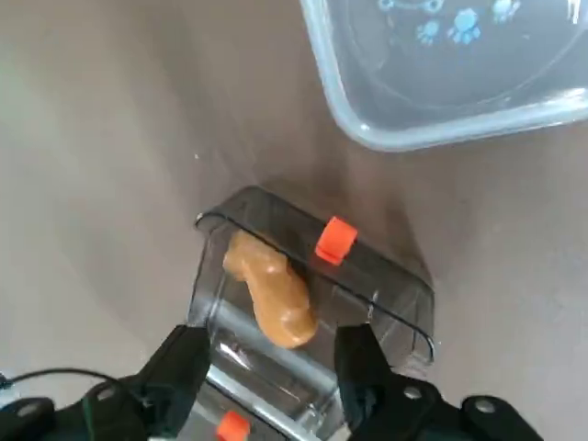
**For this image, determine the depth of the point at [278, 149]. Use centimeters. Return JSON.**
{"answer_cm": 19.5}

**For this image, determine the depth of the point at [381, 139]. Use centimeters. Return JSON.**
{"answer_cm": 16.9}

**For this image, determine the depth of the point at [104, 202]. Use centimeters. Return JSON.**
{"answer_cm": 27.6}

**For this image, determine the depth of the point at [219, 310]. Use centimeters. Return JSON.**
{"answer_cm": 26.6}

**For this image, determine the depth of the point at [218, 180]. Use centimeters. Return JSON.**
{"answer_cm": 22.1}

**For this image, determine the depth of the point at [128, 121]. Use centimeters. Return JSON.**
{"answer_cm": 22.8}

